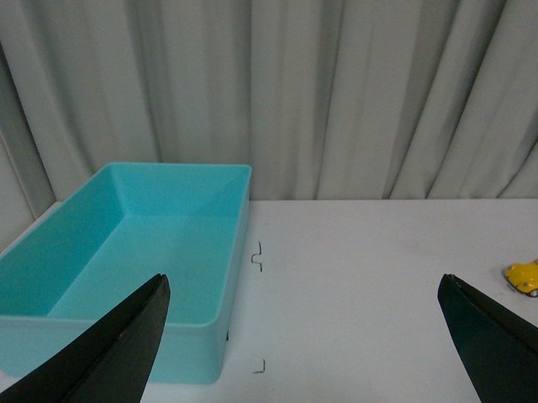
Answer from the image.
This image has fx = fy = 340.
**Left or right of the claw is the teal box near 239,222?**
Left!

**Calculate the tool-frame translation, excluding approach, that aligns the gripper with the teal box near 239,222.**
4.3 cm left, 15.2 cm down

